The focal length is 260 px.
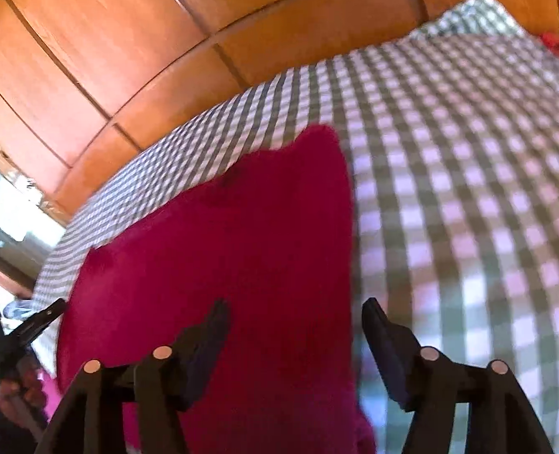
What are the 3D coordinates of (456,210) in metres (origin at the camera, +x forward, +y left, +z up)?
(0.151, -0.124, 0.014)

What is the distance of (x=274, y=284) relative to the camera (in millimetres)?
174

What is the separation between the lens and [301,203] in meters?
0.205

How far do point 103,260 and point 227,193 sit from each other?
0.234 m

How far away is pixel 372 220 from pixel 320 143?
0.328 ft

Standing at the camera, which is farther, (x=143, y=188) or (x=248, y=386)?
(x=143, y=188)

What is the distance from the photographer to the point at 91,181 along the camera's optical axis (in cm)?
76.1

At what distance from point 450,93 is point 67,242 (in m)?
0.997

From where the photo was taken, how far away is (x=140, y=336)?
0.669ft

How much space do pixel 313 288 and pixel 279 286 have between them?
0.024m

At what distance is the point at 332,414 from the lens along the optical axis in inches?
4.31

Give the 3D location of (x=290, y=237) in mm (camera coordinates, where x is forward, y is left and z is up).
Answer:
(190, -8, -8)

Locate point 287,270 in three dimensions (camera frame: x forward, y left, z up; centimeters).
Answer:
(17.6, -0.5, -3.0)

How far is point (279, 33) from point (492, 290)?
1.589 ft

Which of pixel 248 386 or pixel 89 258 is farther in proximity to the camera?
pixel 89 258

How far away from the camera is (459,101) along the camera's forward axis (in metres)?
0.199

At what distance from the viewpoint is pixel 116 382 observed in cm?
6.2

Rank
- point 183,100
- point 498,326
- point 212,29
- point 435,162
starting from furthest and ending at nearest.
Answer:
point 183,100 > point 212,29 > point 435,162 > point 498,326

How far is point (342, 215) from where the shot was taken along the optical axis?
0.185 m

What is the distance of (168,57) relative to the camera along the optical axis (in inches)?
16.49

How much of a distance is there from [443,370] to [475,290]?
0.087 metres

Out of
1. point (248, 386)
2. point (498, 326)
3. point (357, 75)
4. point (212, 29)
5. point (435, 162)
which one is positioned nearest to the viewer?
point (498, 326)

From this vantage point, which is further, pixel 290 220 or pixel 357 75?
pixel 357 75
